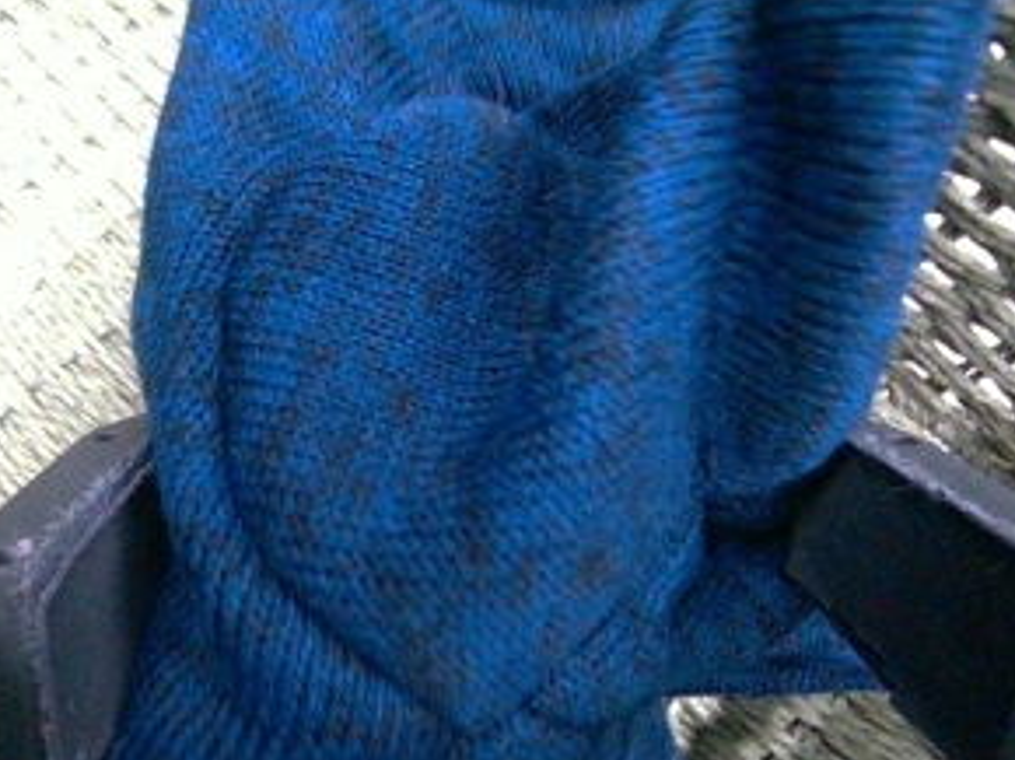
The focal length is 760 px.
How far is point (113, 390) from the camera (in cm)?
19.0
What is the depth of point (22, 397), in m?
0.19
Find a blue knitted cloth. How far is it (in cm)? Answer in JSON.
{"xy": [533, 201], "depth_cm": 8.7}
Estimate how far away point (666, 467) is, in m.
0.08
